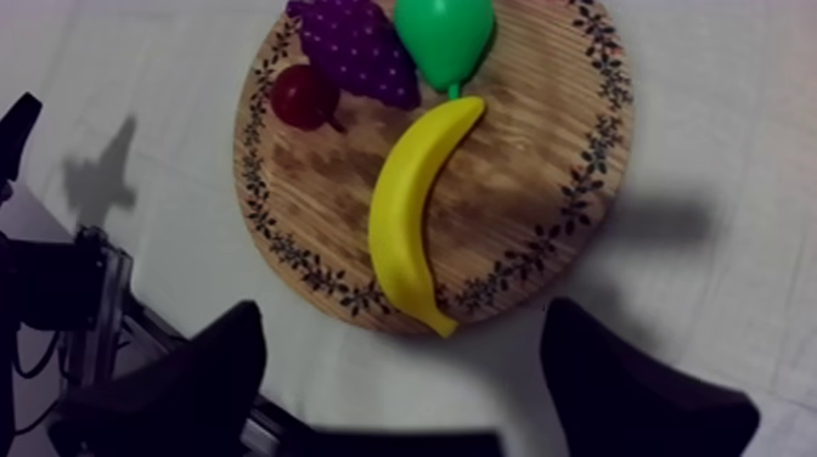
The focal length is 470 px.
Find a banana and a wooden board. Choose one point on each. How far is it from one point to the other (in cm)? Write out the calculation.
Banana: at (435, 134), depth ≈ 28.4 cm
Wooden board: at (520, 201), depth ≈ 28.6 cm
Offset in the image plane ≈ 6.6 cm
Depth offset = 28.6 − 28.4 = 0.2 cm
Total distance = √(offset in the image plane² + depth offset²) = √(6.6² + 0.2²) = 6.6 cm
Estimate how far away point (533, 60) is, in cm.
29.2
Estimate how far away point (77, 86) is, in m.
0.518
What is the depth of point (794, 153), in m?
0.231
